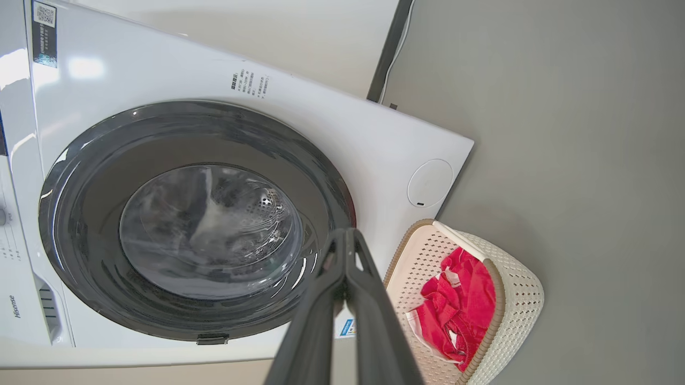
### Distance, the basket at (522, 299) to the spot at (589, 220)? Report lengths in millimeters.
147

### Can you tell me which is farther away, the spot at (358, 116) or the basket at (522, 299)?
spot at (358, 116)

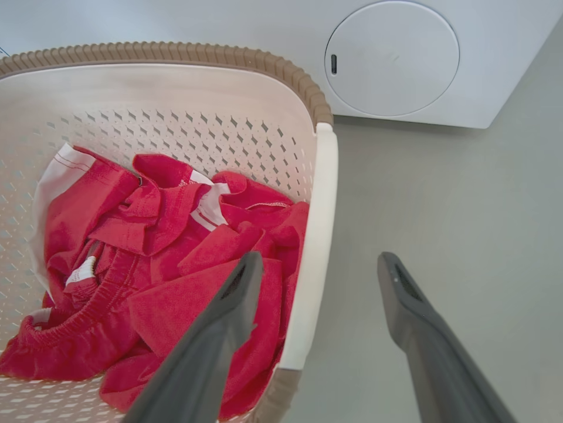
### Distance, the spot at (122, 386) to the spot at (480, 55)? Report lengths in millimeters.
344

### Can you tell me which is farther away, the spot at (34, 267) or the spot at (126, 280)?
spot at (34, 267)

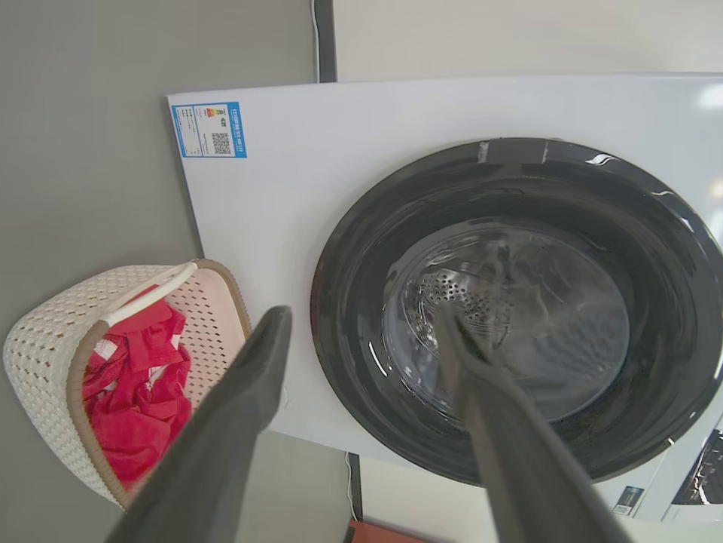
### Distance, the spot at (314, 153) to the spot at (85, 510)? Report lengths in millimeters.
602

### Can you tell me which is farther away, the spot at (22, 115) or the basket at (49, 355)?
spot at (22, 115)

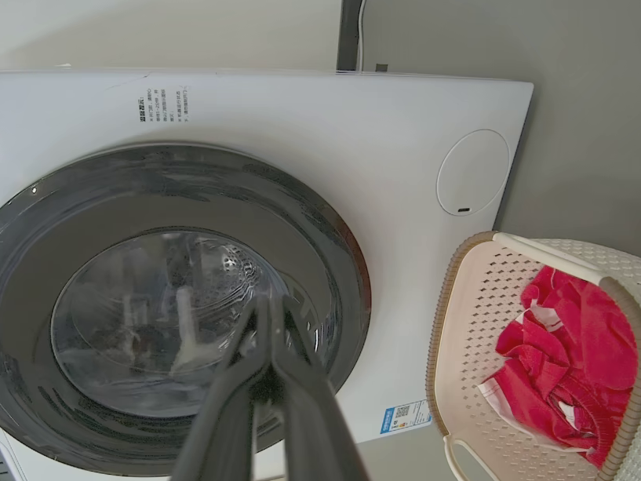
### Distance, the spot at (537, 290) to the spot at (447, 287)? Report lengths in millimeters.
107

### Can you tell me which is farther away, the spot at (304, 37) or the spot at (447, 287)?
spot at (304, 37)

